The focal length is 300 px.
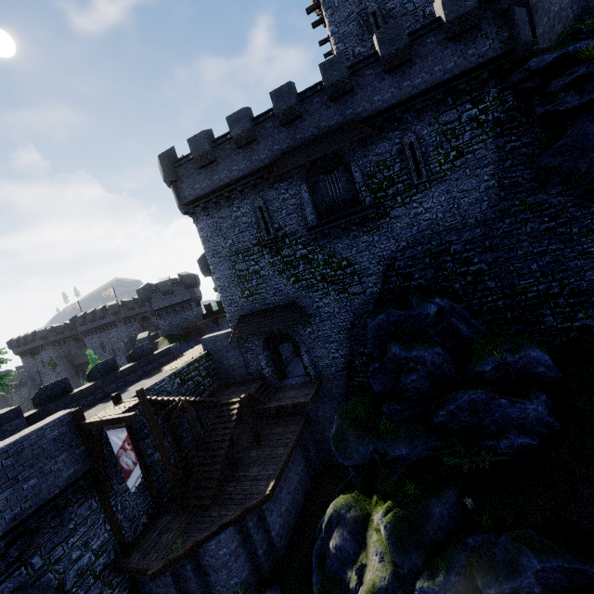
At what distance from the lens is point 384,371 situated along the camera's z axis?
49.9 ft

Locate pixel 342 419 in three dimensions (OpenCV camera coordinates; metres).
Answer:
(2.50, 6.63, 16.14)

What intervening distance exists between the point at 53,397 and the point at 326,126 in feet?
68.3

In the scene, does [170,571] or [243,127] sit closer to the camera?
[170,571]

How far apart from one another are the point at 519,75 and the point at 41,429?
2531 cm

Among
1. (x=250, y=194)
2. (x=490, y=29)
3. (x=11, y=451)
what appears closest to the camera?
(x=11, y=451)

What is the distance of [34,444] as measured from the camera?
1123 centimetres

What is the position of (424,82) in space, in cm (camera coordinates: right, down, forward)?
(638, -1074, 1484)

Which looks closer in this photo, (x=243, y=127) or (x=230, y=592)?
(x=230, y=592)

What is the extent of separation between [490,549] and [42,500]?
16.4 meters

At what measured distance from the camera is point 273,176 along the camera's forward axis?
679 inches

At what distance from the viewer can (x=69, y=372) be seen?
58781 millimetres

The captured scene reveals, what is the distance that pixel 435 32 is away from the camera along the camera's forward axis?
14.3 m

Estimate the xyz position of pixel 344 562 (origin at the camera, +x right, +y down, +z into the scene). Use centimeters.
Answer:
(201, 1119, 1250)

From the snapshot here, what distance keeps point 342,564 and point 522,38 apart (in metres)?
24.2

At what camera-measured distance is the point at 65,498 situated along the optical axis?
38.6ft

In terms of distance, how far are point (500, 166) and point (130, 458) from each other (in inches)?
839

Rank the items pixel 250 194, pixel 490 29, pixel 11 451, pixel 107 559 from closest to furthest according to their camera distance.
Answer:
pixel 11 451 → pixel 107 559 → pixel 490 29 → pixel 250 194

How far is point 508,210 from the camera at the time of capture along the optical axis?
1499 cm

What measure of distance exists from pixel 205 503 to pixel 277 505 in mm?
3964

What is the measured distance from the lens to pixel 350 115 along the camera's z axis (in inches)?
636

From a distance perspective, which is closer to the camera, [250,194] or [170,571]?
[170,571]

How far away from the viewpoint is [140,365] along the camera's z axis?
2067 cm
